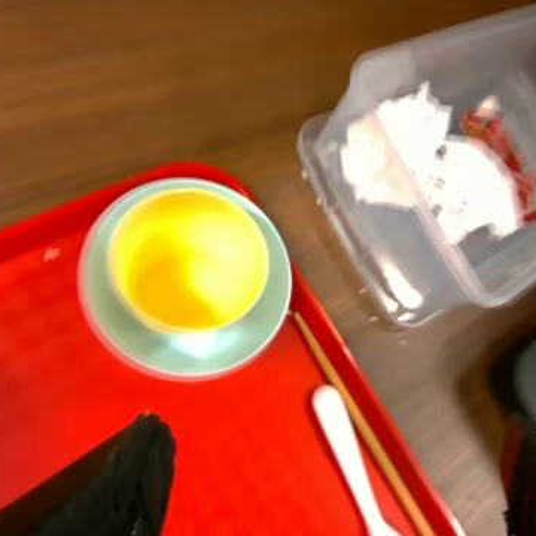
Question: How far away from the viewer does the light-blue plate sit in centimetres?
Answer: About 26.5 centimetres

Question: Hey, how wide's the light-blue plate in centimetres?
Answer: About 11.5 centimetres

